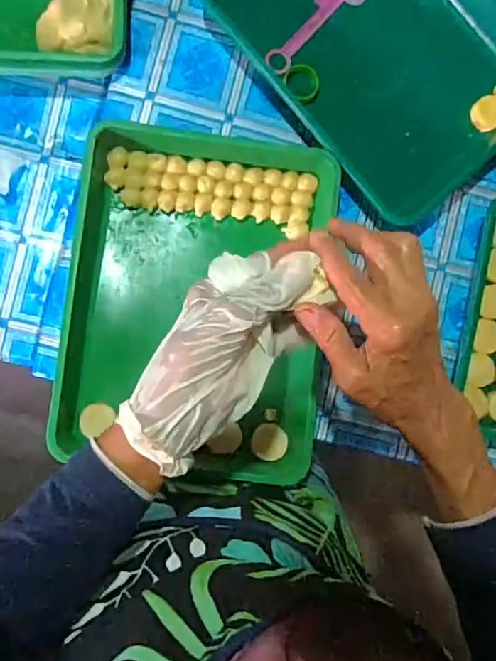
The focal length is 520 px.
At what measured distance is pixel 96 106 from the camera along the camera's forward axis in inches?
24.05

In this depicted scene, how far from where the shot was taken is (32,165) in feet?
1.954

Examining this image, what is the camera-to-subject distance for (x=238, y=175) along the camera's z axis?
58.2 cm

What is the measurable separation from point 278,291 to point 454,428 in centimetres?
15.2

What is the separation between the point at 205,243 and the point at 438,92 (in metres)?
0.338

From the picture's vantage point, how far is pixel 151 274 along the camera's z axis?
58.6cm

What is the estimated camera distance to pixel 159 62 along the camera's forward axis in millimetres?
592

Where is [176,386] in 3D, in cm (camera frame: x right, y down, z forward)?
(-4.7, 3.6, 33.4)

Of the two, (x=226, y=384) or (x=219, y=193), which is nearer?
(x=226, y=384)

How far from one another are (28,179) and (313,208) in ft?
1.104

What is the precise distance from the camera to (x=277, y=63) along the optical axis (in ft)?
1.986

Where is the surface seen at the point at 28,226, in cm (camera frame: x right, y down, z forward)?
(-26.4, -12.5, 60.0)

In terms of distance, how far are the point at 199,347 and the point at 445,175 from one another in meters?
0.440

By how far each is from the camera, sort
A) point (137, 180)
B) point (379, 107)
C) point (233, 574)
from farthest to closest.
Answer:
1. point (379, 107)
2. point (137, 180)
3. point (233, 574)

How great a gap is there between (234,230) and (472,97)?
1.087 feet

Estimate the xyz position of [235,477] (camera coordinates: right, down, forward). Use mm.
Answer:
(-15, 155, 555)

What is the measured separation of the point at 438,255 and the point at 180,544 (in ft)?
1.446

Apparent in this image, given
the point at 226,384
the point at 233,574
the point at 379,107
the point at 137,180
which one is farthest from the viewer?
the point at 379,107

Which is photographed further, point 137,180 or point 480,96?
point 480,96

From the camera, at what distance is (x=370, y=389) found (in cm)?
35.9

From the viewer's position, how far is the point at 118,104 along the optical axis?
582mm

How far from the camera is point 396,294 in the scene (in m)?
0.357

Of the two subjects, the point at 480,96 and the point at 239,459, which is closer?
the point at 239,459
